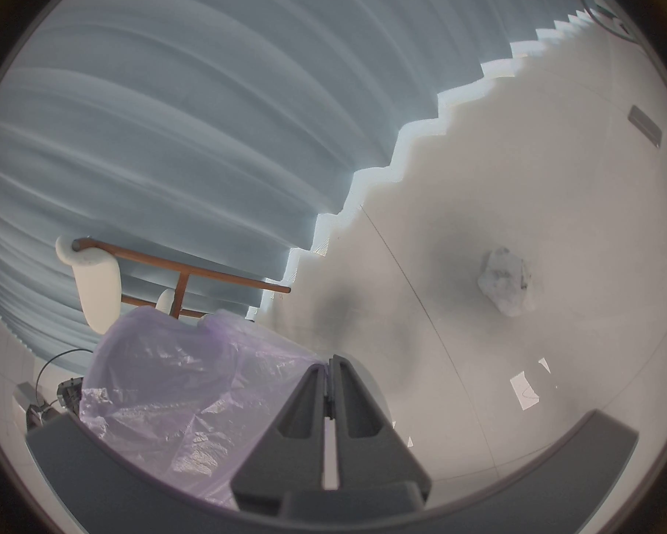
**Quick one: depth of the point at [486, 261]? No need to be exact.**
I'd say 30 cm.

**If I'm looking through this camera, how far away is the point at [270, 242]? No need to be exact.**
The camera is 70 cm from the point at [270, 242].

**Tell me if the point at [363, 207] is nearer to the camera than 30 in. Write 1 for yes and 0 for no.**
1

